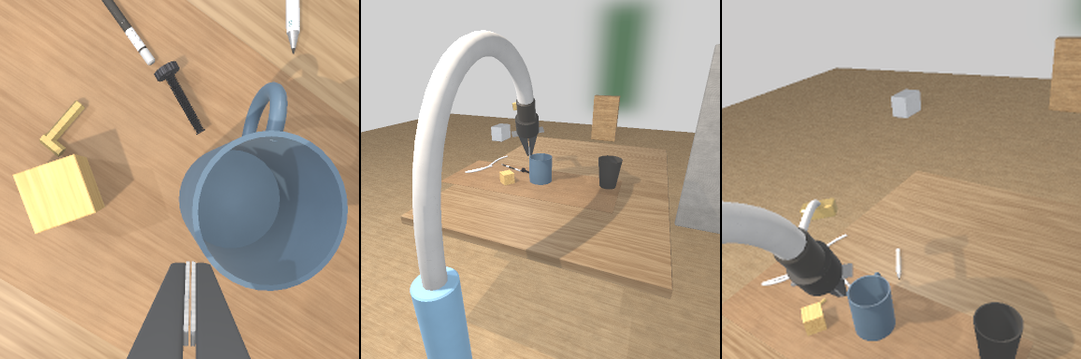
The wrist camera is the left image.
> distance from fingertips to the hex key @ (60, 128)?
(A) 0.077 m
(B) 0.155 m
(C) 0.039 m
(B) 0.155 m
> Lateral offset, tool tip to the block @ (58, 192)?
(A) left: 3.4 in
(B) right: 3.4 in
(A) left: 3.4 in
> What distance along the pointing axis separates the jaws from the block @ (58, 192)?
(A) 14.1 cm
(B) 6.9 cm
(B) 6.9 cm
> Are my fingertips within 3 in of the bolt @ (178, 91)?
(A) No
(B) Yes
(A) No
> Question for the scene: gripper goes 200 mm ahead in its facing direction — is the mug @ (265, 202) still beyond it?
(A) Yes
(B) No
(B) No
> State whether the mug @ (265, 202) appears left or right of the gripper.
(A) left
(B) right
(B) right
